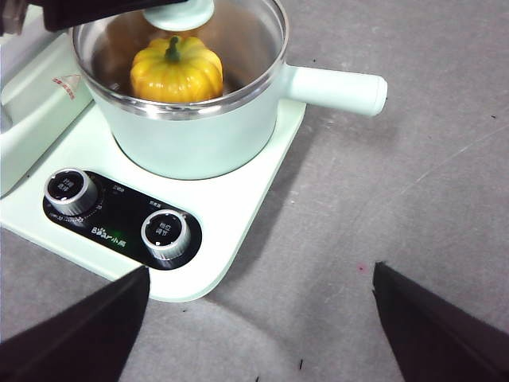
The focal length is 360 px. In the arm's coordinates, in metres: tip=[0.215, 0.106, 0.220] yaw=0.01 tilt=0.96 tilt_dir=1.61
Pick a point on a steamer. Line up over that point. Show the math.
Steamer: at (200, 135)
Spot straight below the gripper: (265, 365)
Gap right in the image ≈ -0.047 m
Gap up in the image ≈ 0.130 m
Image right, in the arm's axes = (cos(yaw), sin(yaw)) = (cos(0.01), sin(0.01)) = (1.000, 0.010)
Image up, in the arm's axes = (-sin(yaw), cos(yaw)) = (-0.010, 1.000)
Move = gap right · image right + gap up · image up = -0.047 · (1.000, 0.010) + 0.130 · (-0.010, 1.000) = (-0.048, 0.130) m
Target = tip + move = (0.215, 0.106) + (-0.048, 0.130) = (0.167, 0.236) m
Distance to move = √((-0.048)² + 0.130²) = 0.139 m
Already lined up (within 0.02 m)? 0.139 ≥ 0.02, so no
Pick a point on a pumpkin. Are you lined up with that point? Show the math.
Pumpkin: at (176, 70)
Spot straight below the gripper: (265, 365)
Gap right in the image ≈ -0.075 m
Gap up in the image ≈ 0.206 m
Image right, in the arm's axes = (cos(yaw), sin(yaw)) = (cos(0.01), sin(0.01)) = (1.000, 0.010)
Image up, in the arm's axes = (-sin(yaw), cos(yaw)) = (-0.010, 1.000)
Move = gap right · image right + gap up · image up = -0.075 · (1.000, 0.010) + 0.206 · (-0.010, 1.000) = (-0.077, 0.205) m
Target = tip + move = (0.215, 0.106) + (-0.077, 0.205) = (0.138, 0.311) m
Distance to move = √((-0.077)² + 0.205²) = 0.219 m
Lined up (within 0.02 m)? 0.219 ≥ 0.02, so no
